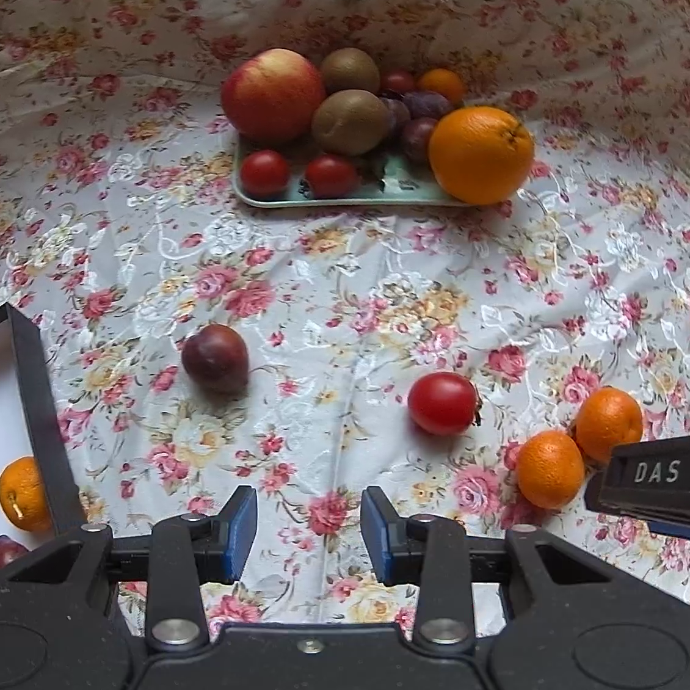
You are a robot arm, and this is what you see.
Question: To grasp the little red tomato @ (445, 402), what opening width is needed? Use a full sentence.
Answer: Width-wise, the little red tomato @ (445, 402) comes in at 1.4 in.

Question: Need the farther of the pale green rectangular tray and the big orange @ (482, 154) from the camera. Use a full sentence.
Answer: Comparing how far the pale green rectangular tray and the big orange @ (482, 154) are from the camera, the farther is the pale green rectangular tray.

